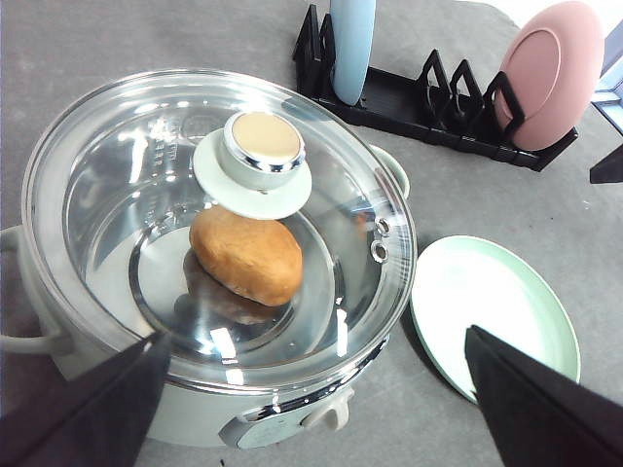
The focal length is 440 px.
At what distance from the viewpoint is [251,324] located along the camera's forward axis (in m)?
0.351

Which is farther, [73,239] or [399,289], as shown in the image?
[399,289]

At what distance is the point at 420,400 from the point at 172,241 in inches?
10.28

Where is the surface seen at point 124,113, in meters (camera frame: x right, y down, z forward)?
(-0.134, -0.080, 0.298)

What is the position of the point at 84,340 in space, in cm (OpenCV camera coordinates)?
(-11.6, 5.2, 21.5)

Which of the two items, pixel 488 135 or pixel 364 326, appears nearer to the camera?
pixel 364 326

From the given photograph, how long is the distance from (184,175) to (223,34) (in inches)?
13.74

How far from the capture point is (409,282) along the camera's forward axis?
0.958ft

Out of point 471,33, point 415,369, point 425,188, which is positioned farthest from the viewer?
point 471,33

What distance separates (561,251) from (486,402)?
56.8 centimetres

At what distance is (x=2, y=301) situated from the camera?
33.3 cm

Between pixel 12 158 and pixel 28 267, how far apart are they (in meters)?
0.229

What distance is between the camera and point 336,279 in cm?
38.8

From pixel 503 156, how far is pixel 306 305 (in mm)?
451

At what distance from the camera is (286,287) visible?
0.329 m

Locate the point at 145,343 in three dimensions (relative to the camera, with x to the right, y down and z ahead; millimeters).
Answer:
(-46, 28, 113)

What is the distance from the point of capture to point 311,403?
0.815ft

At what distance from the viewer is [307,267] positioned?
39.1 cm

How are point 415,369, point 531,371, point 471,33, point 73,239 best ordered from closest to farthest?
point 531,371, point 73,239, point 415,369, point 471,33

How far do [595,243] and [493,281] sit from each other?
22.8 cm

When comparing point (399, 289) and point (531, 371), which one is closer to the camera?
point (531, 371)

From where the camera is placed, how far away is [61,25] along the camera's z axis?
518 millimetres

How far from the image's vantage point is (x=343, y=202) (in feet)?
1.214
